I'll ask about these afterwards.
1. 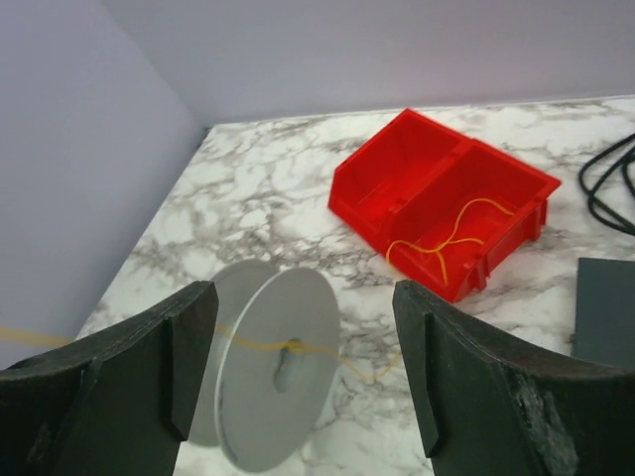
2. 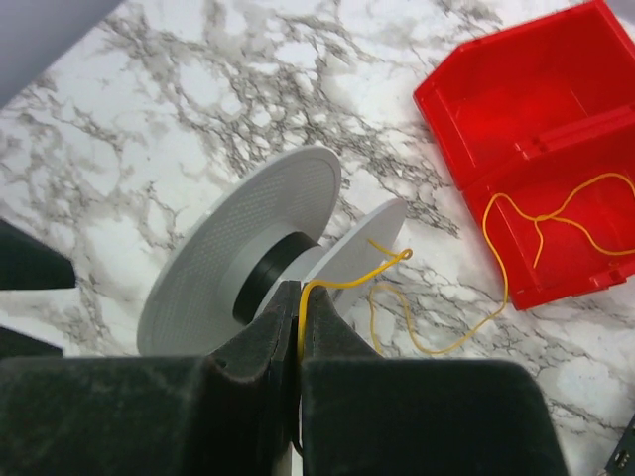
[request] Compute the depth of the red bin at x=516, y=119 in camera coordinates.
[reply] about 16.3 inches
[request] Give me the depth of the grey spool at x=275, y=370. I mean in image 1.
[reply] about 14.6 inches
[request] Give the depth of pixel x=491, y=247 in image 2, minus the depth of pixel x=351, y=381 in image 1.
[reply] -4.5 inches
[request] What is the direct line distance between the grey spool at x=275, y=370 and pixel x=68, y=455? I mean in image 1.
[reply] about 12.5 inches
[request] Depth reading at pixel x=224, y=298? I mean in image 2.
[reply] about 10.2 inches
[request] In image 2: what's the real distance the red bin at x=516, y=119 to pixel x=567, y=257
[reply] about 6.1 inches
